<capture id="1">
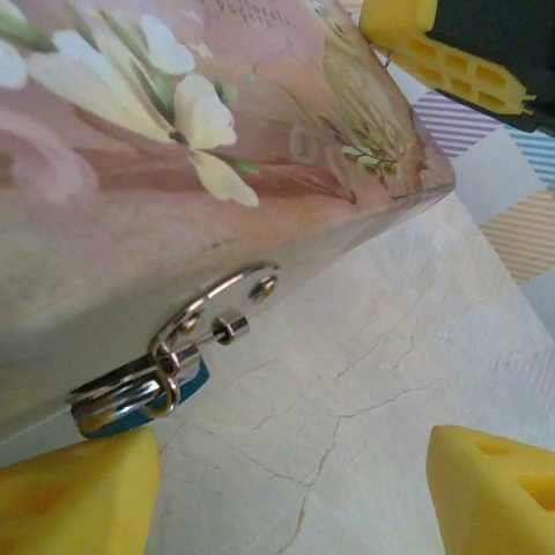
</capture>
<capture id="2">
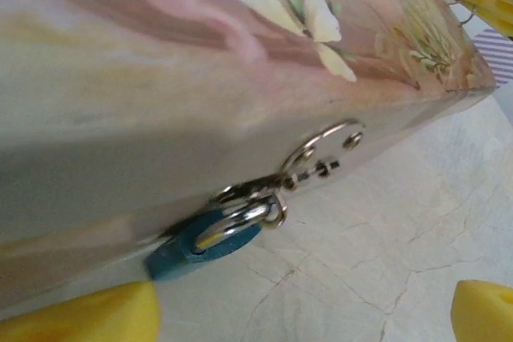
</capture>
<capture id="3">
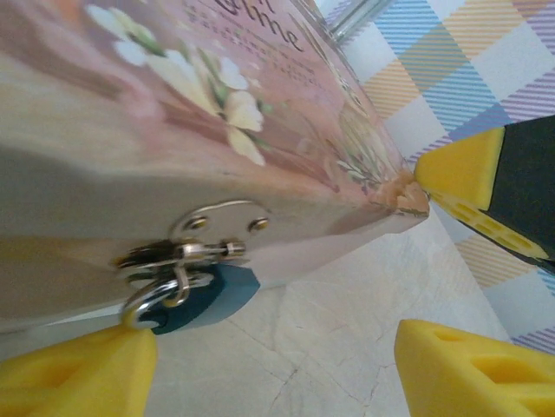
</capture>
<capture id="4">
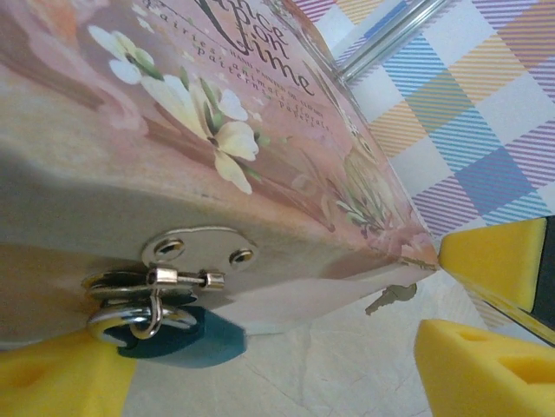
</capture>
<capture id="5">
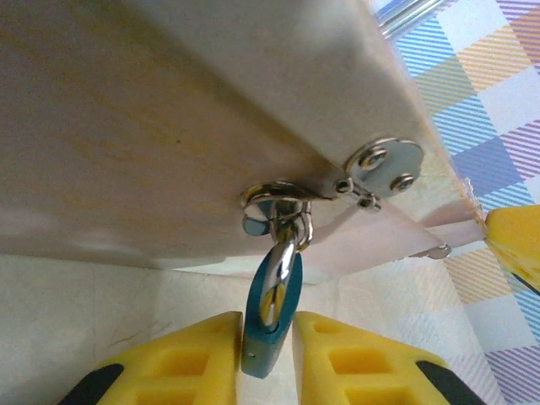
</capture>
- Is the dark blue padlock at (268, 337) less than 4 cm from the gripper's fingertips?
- yes
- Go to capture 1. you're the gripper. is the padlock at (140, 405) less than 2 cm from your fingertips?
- no
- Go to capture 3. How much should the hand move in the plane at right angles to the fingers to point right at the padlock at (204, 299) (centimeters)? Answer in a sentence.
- In the wrist camera view, aligning the jaws with the padlock at (204, 299) takes a move of 1.7 cm to the left and 1.7 cm up.
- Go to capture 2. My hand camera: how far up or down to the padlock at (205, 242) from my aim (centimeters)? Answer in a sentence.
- According to the wrist camera, the padlock at (205, 242) sits relative to the claw's center line at 1.4 cm up.
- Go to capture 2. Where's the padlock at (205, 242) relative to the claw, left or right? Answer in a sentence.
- Relative to the end effector, the padlock at (205, 242) falls on the left.
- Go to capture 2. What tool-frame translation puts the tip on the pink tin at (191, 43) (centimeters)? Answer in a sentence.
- To touch the pink tin at (191, 43), the robot must shift its gripper 2.0 cm to the left, 6.2 cm up and 0.2 cm back.
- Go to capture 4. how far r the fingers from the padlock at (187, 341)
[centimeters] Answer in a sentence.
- The padlock at (187, 341) is located 2.7 cm from the end effector's fingertips.
